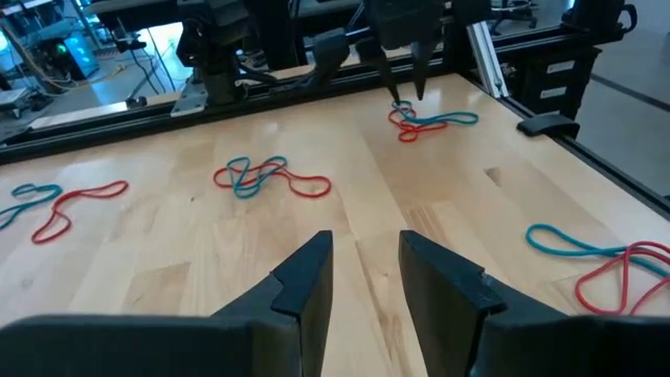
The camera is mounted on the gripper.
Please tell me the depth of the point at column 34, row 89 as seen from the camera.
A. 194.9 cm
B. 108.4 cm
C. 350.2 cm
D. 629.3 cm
C. 350.2 cm

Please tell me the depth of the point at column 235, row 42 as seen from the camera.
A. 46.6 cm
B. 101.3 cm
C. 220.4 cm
A. 46.6 cm

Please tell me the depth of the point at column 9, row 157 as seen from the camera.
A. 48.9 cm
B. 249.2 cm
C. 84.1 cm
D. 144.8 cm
A. 48.9 cm

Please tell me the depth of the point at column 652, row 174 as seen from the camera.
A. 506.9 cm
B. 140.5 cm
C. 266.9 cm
B. 140.5 cm

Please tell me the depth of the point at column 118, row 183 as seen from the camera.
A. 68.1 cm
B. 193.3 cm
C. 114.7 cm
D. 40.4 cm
D. 40.4 cm

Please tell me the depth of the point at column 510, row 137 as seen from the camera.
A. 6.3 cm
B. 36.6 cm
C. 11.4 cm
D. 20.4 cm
B. 36.6 cm

